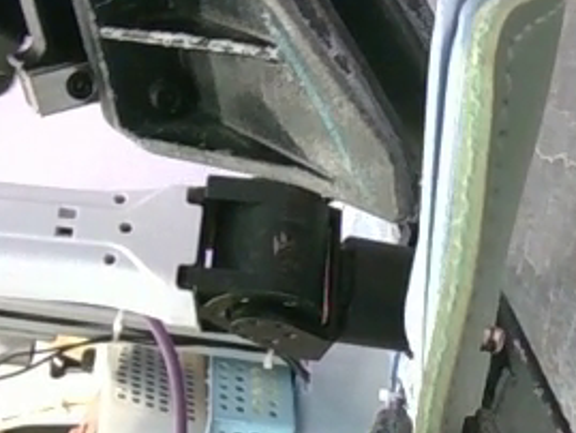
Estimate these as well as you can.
Which object lies further away from the lens, the spot at x=35, y=397 or the spot at x=234, y=142? the spot at x=35, y=397
Compute the depth of the spot at x=52, y=35 in camera coordinates. A rough figure will do. ~21 cm
Which one is farther, camera-wise: the spot at x=180, y=99 or the spot at x=279, y=61? the spot at x=180, y=99
Estimate the distance between the camera and the spot at x=369, y=326. A rough figure will do. ~52 cm
